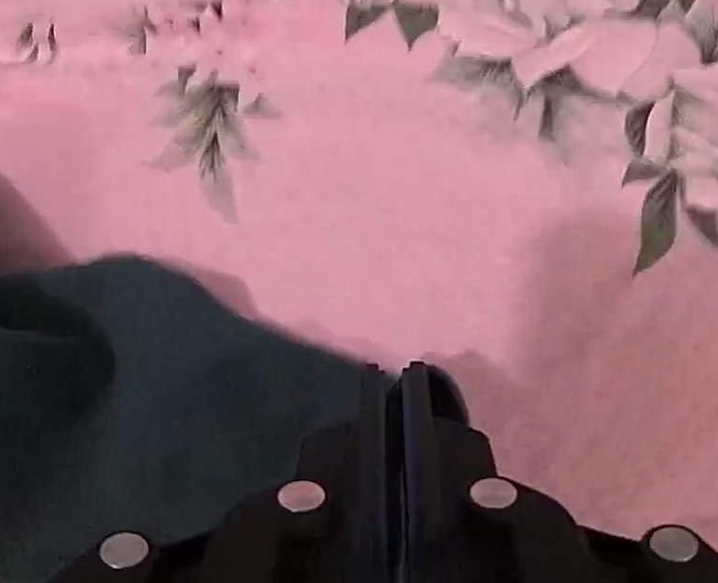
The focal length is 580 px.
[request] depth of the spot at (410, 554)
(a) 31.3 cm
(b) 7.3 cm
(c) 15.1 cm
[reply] b
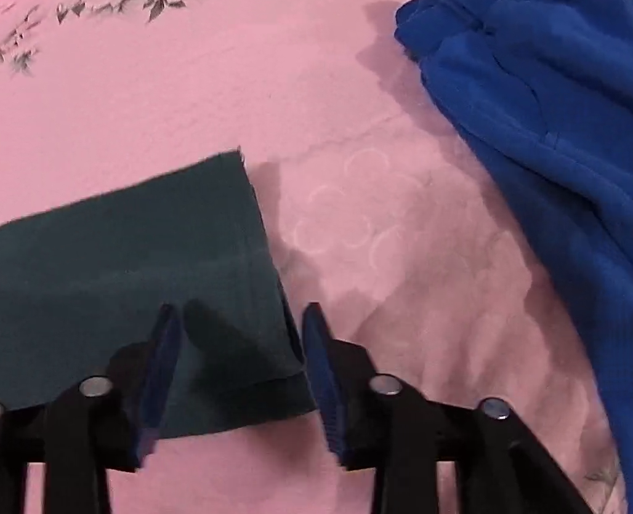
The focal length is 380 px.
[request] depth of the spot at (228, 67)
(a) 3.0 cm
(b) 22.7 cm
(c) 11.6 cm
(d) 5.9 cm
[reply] b
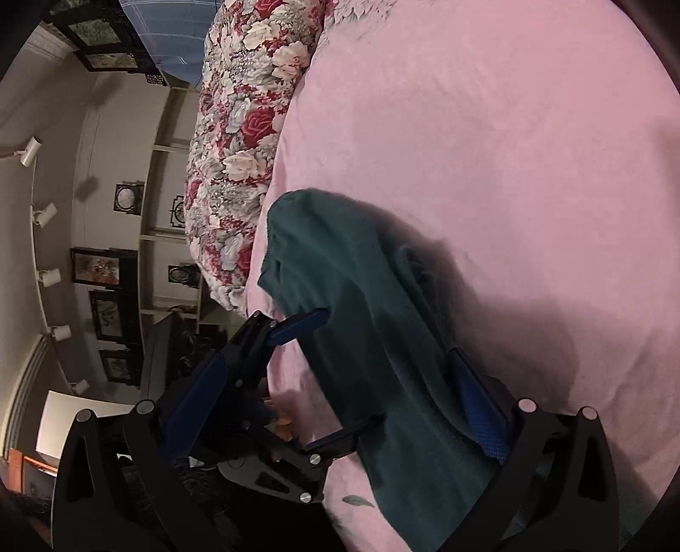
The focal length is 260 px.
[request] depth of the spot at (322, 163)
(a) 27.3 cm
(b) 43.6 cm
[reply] a
